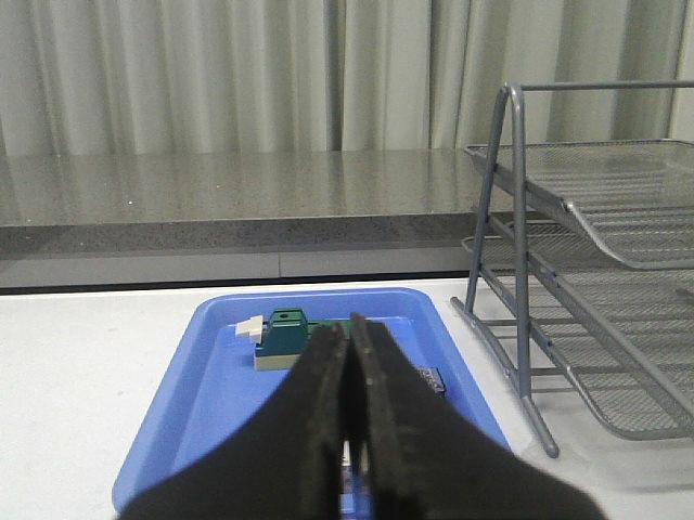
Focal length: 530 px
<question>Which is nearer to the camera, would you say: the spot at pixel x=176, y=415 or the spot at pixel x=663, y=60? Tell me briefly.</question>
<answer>the spot at pixel x=176, y=415</answer>
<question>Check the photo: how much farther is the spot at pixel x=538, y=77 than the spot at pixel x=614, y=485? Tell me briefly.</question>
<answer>0.84 meters, approximately.</answer>
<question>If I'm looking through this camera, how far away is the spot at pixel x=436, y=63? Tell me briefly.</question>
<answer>That's 1.21 meters.</answer>
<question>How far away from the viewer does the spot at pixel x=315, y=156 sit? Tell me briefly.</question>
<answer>1.17 meters, roughly.</answer>
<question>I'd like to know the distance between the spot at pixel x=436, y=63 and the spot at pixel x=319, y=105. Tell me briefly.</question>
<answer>Roughly 0.28 meters in a straight line.</answer>
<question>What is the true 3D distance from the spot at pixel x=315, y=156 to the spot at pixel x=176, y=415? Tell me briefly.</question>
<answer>My estimate is 0.81 meters.</answer>
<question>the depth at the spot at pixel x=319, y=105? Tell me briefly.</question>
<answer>Its depth is about 1.21 meters.</answer>
